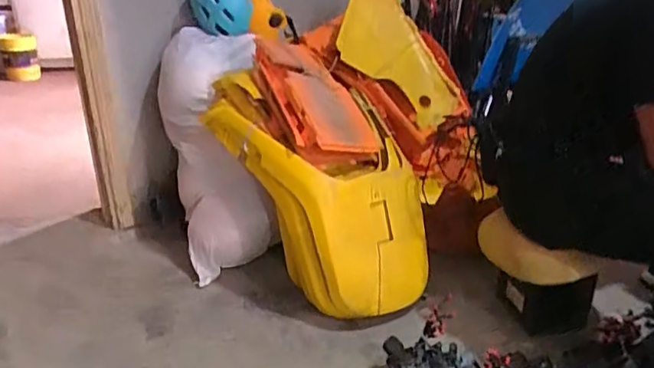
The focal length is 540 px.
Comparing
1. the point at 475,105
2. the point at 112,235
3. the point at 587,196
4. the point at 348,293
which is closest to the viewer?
the point at 587,196

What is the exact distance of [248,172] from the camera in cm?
145.1

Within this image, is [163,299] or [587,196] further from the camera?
[163,299]

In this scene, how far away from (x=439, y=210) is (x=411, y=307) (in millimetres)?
298

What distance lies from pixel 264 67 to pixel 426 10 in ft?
3.674

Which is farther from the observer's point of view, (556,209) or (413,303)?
(413,303)

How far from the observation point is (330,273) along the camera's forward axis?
53.36 inches

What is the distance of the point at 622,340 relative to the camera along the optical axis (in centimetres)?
108.1

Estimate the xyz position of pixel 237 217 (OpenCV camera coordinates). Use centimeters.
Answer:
(-26.0, 9.7, 158.9)

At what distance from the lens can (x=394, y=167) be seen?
4.546ft

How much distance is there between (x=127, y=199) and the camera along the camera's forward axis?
5.705ft

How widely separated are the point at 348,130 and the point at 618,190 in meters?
0.633

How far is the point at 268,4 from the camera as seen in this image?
1815 millimetres

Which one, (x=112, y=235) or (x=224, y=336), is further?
(x=112, y=235)

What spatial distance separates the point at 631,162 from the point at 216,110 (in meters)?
0.995

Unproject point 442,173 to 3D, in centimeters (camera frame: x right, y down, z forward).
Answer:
(38.0, -3.4, 179.2)

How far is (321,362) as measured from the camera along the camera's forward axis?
1.182 metres

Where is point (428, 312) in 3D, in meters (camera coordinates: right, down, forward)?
(0.215, 0.272, 1.155)

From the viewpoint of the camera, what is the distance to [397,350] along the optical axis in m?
1.166

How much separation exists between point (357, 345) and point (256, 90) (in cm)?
71.2

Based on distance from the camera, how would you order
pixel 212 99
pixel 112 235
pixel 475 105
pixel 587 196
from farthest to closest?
pixel 475 105 → pixel 112 235 → pixel 212 99 → pixel 587 196

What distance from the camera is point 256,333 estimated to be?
126.9cm

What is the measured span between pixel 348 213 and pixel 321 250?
12.4 centimetres
